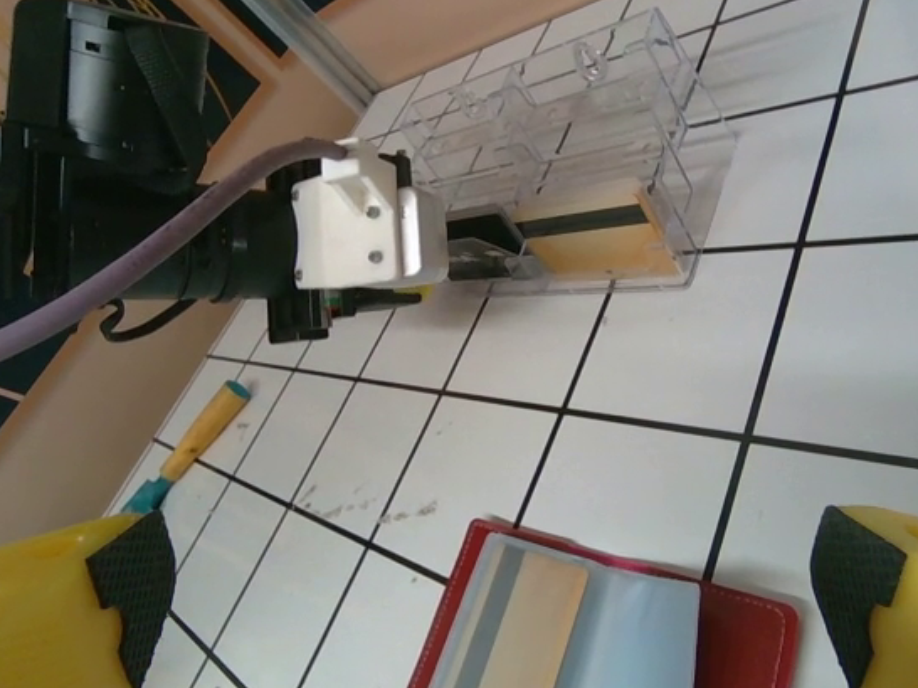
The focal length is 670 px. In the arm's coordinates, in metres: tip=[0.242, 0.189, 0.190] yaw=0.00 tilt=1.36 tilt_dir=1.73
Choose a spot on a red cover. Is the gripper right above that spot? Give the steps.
Red cover: at (747, 648)
Where the gripper would land: below the image
Gap right in the image ≈ -0.023 m
Gap up in the image ≈ 0.044 m
Image right, in the arm's axes = (cos(yaw), sin(yaw)) = (cos(0.00), sin(0.00)) = (1.000, 0.000)
Image up, in the arm's axes = (-sin(yaw), cos(yaw)) = (0.000, 1.000)
Move = gap right × image right + gap up × image up = -0.023 × (1.000, 0.000) + 0.044 × (0.000, 1.000) = (-0.023, 0.044) m
Target = tip + move = (0.242, 0.189) + (-0.023, 0.044) = (0.219, 0.233) m
Distance to move = √((-0.023)² + 0.044²) = 0.050 m
Lined up (within 0.02 m)? 0.050 ≥ 0.02, so no
